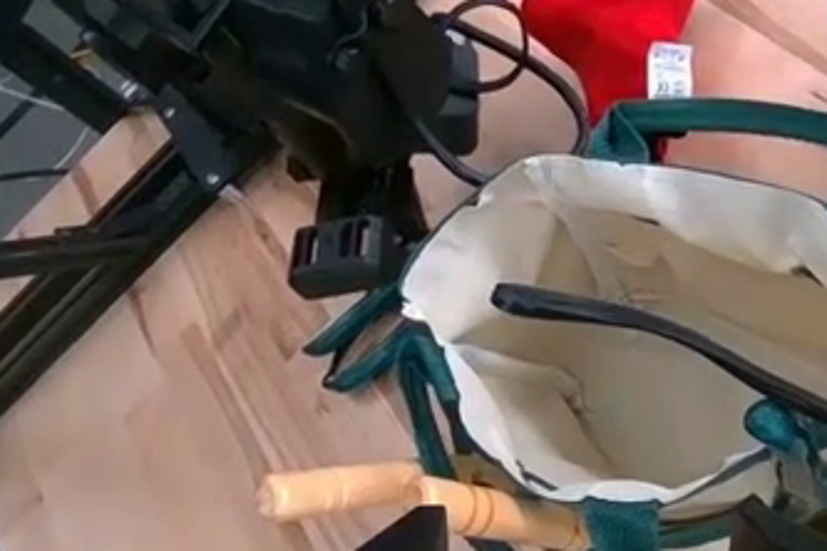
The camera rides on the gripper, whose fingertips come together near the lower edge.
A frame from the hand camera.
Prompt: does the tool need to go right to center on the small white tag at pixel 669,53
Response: yes

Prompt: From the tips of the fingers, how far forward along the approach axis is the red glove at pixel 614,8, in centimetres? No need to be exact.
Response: Close to 39 centimetres.

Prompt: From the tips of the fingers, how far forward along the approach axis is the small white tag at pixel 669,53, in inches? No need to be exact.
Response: Looks like 14 inches.

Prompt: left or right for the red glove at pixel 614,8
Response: Right, judging by the image.

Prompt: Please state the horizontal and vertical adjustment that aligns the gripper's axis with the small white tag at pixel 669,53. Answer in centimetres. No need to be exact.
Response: Move 6 centimetres right and 8 centimetres up.

